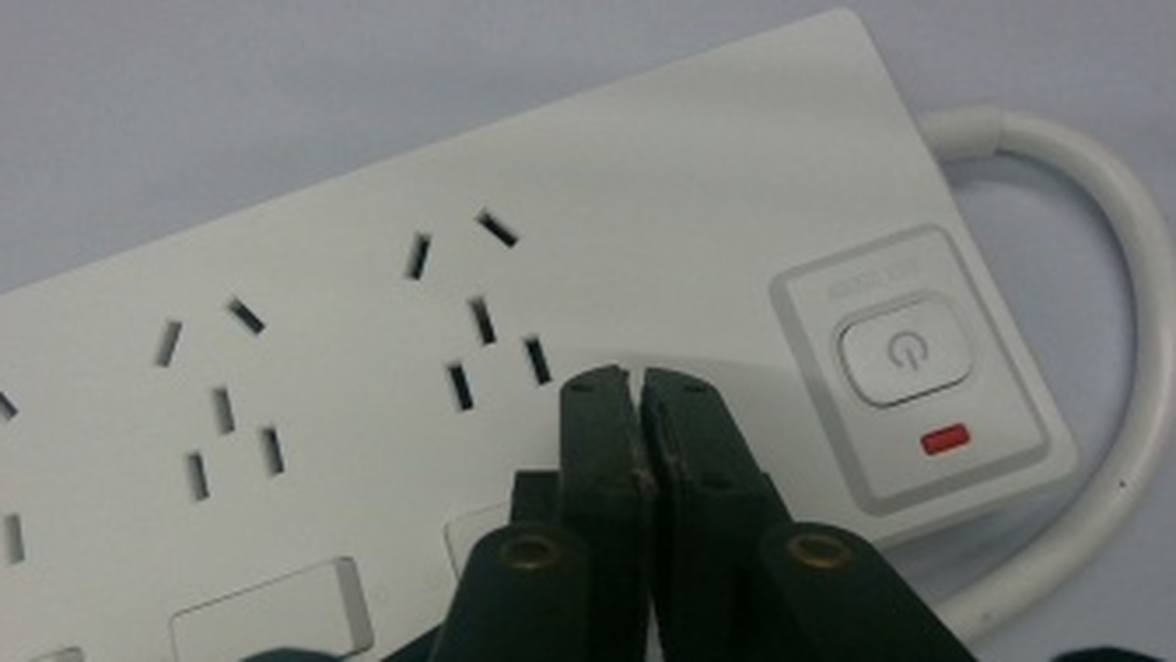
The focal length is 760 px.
depth at the power strip (centimetres): 12
length of the power switch near <904, 348> (centimetres): 2
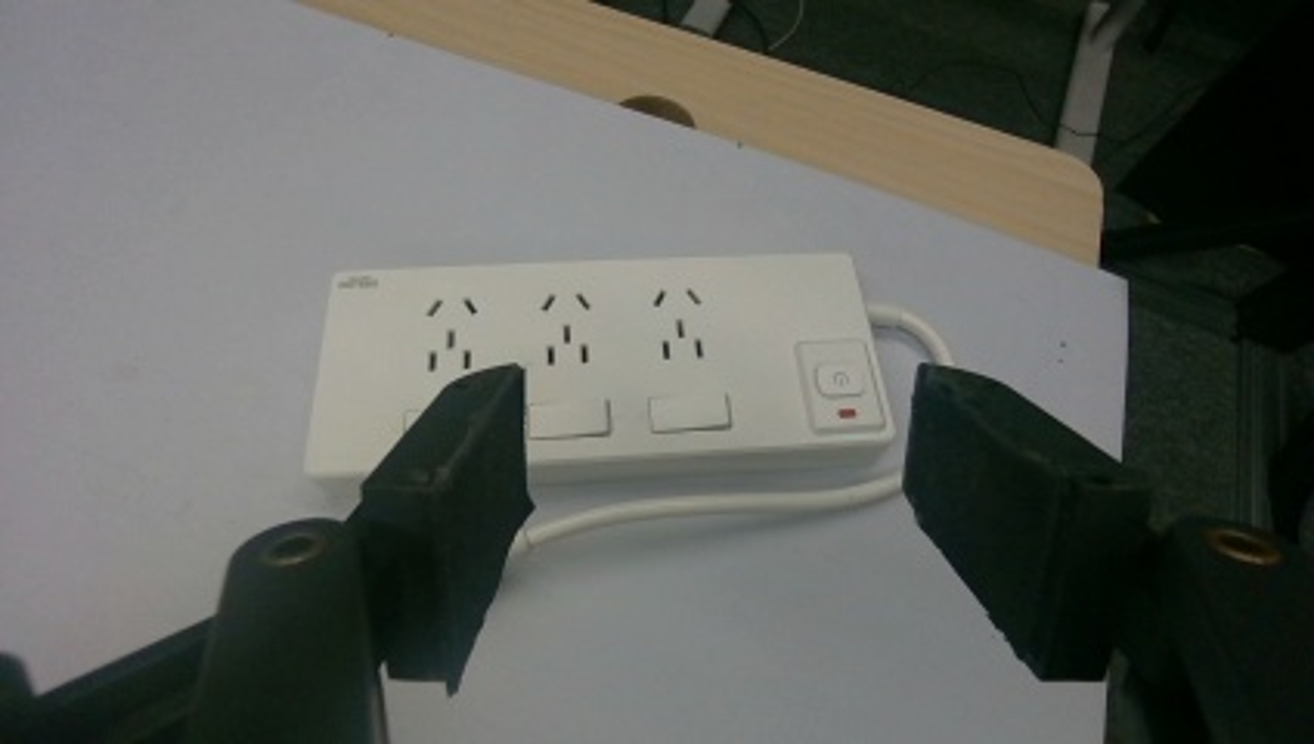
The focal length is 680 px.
depth at the power strip near <698, 364> (centimetres): 26
